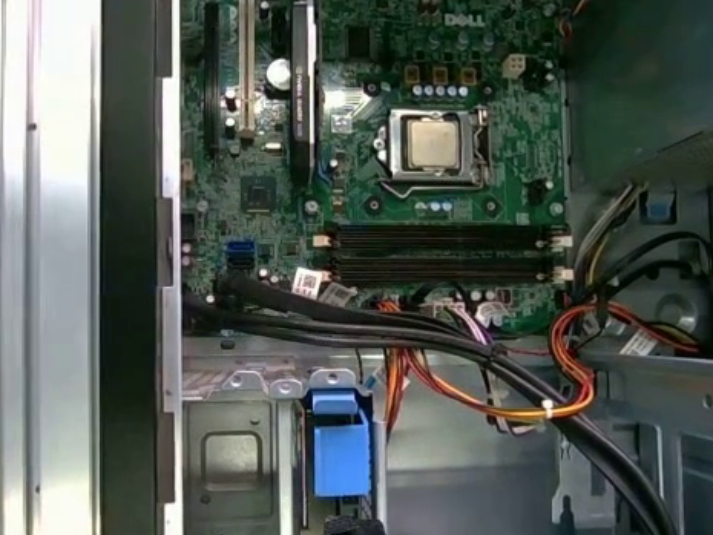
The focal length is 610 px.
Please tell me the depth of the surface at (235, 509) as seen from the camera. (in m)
I'd say 0.361 m.
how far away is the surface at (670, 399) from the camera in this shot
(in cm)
About 29.7 cm from the camera.
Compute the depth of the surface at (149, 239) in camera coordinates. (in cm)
Maybe 20.6 cm.
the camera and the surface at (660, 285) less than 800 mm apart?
Yes
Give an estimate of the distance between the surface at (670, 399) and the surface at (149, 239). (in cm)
Somewhere around 25.1 cm.
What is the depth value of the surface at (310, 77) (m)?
0.310 m or so.
